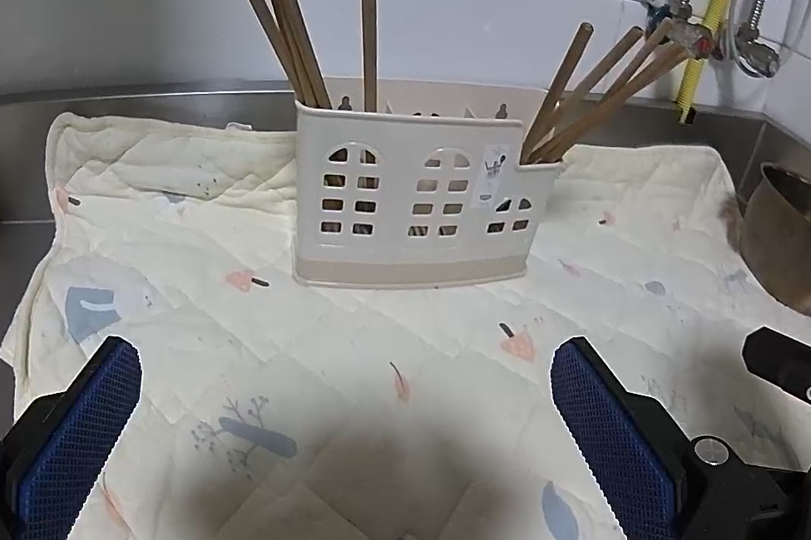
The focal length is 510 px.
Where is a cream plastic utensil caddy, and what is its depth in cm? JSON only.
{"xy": [412, 195], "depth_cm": 34.4}
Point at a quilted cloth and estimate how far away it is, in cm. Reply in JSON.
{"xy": [343, 488], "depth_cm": 24.3}
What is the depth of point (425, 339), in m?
0.344
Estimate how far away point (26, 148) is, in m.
0.390
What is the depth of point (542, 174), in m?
0.354
